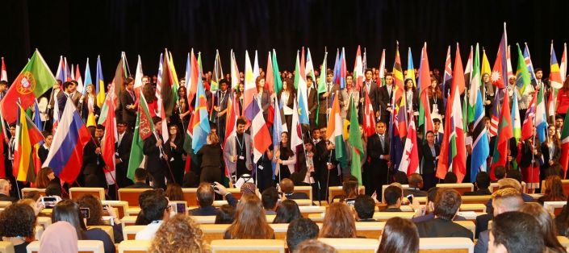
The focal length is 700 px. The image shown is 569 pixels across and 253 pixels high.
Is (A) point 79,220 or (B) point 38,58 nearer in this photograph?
(A) point 79,220

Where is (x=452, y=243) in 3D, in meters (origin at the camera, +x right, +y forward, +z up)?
(1.28, 5.32, -0.89)

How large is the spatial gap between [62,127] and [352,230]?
740cm

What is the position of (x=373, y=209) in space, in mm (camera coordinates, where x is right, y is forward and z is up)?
(922, 7250, -859)

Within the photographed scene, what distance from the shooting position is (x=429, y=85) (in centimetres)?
1474

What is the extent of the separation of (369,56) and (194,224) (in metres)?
21.6

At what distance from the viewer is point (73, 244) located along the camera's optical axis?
5543 mm

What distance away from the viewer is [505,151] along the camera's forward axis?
1303 cm

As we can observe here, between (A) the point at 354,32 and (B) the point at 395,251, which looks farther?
(A) the point at 354,32

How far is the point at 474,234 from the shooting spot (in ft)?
22.1

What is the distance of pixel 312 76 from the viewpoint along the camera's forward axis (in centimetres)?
1792

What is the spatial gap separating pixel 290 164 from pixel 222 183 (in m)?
1.35

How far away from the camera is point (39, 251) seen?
18.2ft

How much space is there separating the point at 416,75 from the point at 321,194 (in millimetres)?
7295

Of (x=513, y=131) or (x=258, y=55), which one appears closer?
(x=513, y=131)

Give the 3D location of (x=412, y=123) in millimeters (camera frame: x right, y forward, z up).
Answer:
(2407, 13094, 53)

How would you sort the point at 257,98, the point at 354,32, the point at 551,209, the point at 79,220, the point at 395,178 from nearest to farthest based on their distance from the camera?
the point at 79,220, the point at 551,209, the point at 395,178, the point at 257,98, the point at 354,32

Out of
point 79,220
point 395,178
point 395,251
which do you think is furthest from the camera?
point 395,178

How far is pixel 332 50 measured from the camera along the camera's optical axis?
2553 cm

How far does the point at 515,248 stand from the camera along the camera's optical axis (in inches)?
154

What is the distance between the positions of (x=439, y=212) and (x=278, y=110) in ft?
23.8

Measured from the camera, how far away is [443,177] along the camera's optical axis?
41.9ft

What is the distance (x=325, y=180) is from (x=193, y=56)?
15.2 ft
